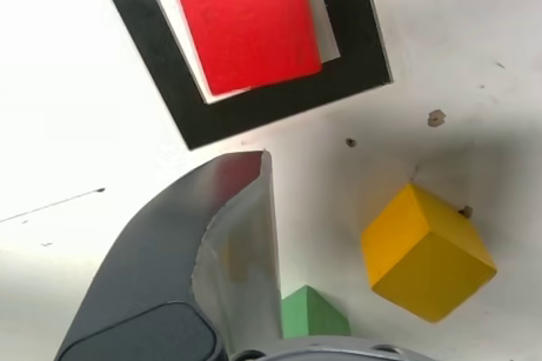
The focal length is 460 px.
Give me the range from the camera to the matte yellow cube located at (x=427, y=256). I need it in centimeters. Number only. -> 19.5
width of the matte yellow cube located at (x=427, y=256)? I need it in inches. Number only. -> 2.1
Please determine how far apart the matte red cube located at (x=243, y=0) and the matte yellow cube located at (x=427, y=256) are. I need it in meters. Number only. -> 0.126
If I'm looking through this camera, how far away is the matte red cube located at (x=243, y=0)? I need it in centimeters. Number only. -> 14.4
